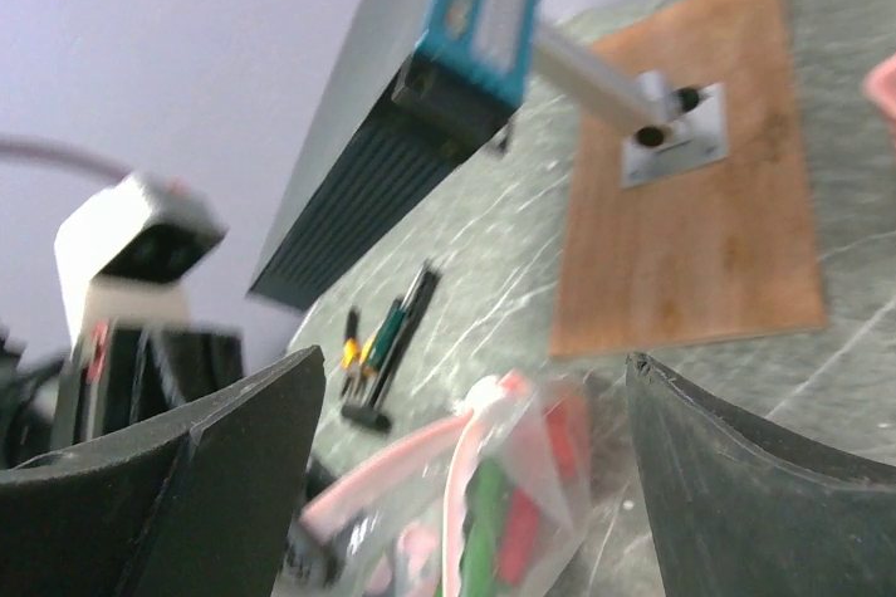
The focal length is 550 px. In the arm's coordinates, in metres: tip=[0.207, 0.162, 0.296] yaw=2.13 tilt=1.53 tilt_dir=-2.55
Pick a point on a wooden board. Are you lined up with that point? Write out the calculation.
Wooden board: pixel (691, 269)
Spot straight below the gripper: (767, 550)
Offset right in the picture ~ 0.004 m
Offset up in the picture ~ 0.211 m
Picture right, in the arm's axes = (cos(yaw), sin(yaw)) = (cos(2.13), sin(2.13)) = (-0.531, 0.848)
Picture up, in the arm's axes = (-sin(yaw), cos(yaw)) = (-0.848, -0.531)
Move = offset right * picture right + offset up * picture up = 0.004 * (-0.531, 0.848) + 0.211 * (-0.848, -0.531) = (-0.181, -0.109) m
Goal = tip + move = (0.207, 0.162) + (-0.181, -0.109) = (0.026, 0.053) m
Distance to move = sqrt((-0.181)**2 + (-0.109)**2) = 0.211 m
Lined up (within 0.02 m)? 0.211 >= 0.02, so no
